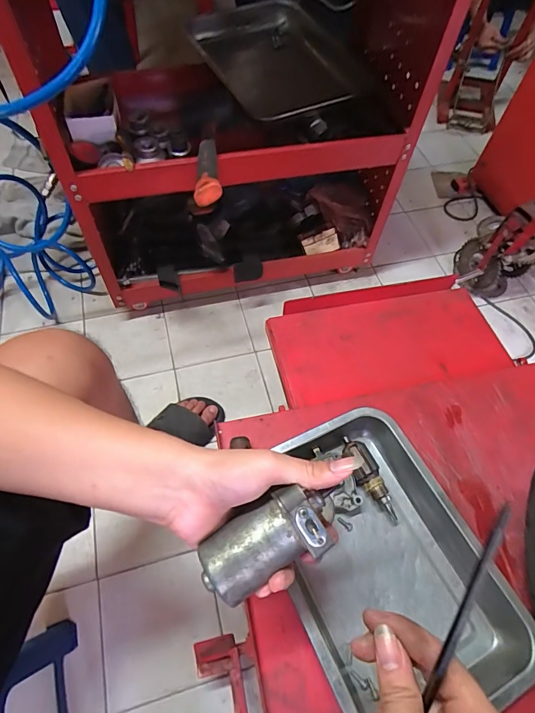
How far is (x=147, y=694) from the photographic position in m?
0.647

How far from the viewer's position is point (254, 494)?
288 mm

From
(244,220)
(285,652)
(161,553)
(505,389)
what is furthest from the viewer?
(244,220)

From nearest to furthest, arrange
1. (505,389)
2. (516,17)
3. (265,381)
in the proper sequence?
(505,389)
(265,381)
(516,17)

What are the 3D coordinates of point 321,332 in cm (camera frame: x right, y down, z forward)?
(8.8, -3.8, 64.8)

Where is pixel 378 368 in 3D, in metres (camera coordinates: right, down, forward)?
(0.169, 0.018, 0.607)

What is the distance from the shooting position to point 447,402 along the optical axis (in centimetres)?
57.1

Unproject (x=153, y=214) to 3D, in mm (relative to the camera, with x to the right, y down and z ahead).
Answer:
(-300, -372, 1048)

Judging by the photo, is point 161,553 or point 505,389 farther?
point 161,553

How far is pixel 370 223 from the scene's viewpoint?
39.99 inches

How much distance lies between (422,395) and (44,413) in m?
0.481

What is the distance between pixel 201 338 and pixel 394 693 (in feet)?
2.787

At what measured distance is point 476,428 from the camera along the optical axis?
21.67 inches

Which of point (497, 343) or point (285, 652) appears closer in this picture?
point (285, 652)

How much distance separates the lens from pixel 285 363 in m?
0.608

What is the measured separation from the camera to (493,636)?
16.57 inches

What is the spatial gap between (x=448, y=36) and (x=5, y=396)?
82.3 centimetres

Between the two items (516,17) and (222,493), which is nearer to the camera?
(222,493)

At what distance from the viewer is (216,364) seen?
3.143 feet

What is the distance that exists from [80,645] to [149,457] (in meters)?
0.614

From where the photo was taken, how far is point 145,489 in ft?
0.940

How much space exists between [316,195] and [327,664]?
941 mm

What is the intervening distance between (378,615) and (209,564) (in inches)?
4.56
